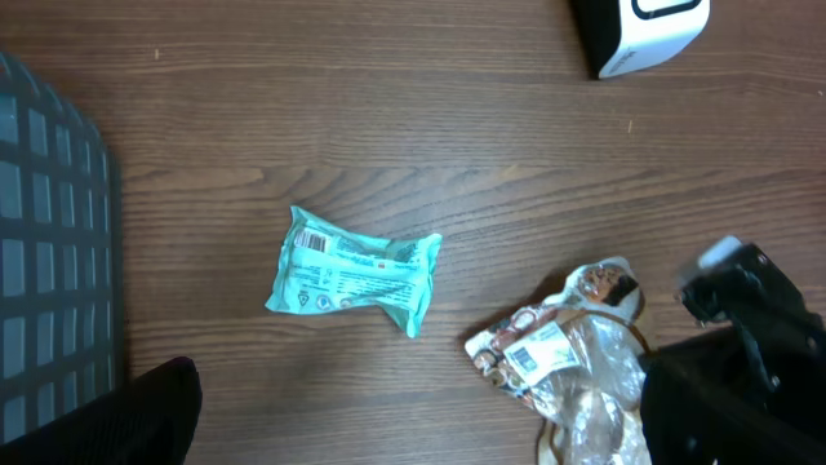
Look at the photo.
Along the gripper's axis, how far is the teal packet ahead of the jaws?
0.210 m

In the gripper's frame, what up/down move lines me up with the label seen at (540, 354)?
0.171 m down

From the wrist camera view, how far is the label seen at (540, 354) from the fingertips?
0.281 m

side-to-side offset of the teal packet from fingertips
0.054 m left

